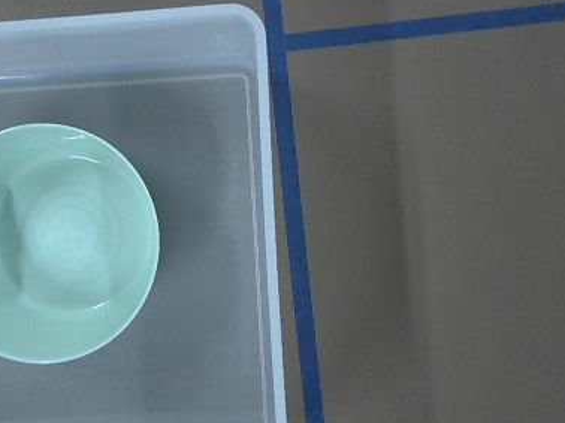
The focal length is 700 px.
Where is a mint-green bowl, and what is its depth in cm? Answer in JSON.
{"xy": [45, 230], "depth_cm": 38.9}
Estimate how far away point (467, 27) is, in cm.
37.9
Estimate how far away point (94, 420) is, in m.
0.384
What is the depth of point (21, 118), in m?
0.395
